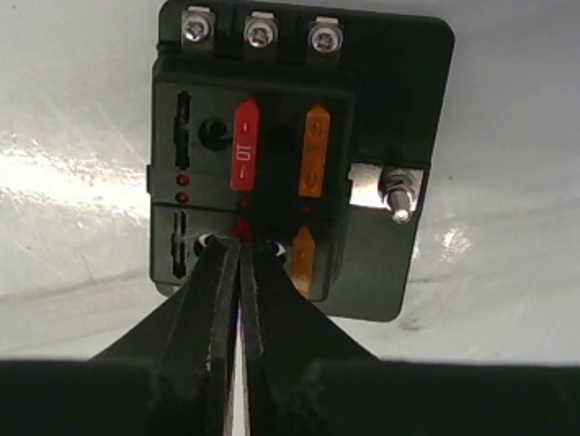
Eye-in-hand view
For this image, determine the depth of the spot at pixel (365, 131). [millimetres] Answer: Somewhere near 161 millimetres.
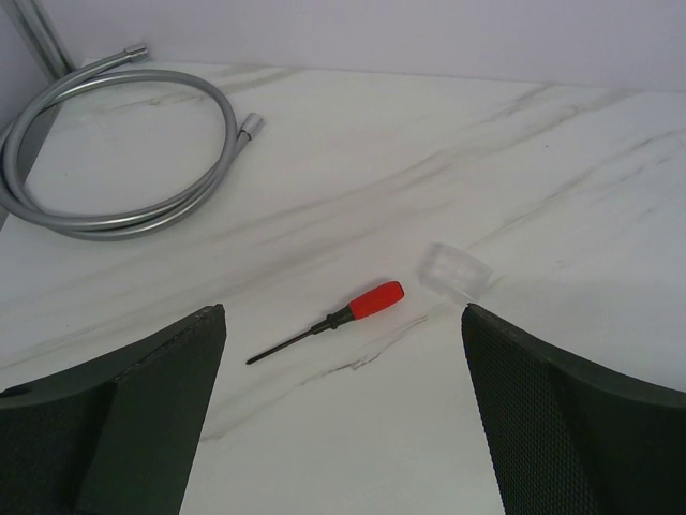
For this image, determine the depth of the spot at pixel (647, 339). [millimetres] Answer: Somewhere near 431 millimetres.
